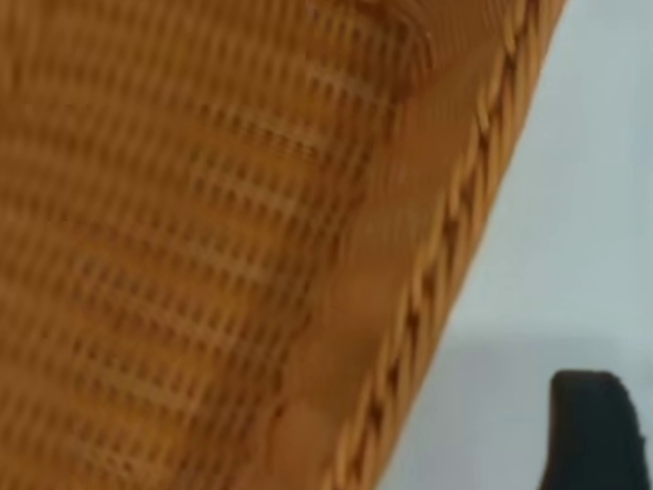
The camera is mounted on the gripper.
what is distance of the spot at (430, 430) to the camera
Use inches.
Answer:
14.5 in
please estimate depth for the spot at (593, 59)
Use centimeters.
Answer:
38.2 cm
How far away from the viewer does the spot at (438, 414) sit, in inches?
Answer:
14.5 in
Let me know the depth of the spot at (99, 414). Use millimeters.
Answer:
366 mm
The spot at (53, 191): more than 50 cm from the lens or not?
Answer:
no
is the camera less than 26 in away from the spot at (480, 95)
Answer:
yes
